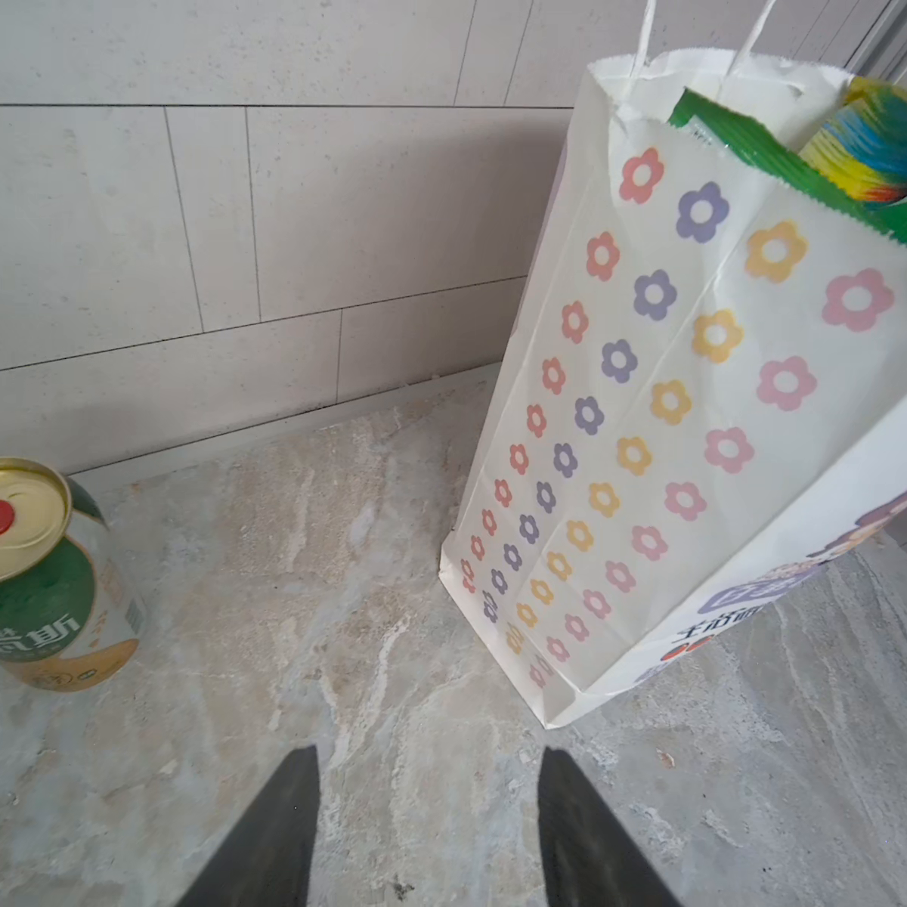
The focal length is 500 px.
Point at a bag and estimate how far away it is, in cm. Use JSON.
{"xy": [750, 373], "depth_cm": 13.5}
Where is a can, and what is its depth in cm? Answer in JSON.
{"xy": [4, 543], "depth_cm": 19.5}
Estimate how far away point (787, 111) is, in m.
0.196
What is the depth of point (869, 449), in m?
0.122
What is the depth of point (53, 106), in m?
0.220
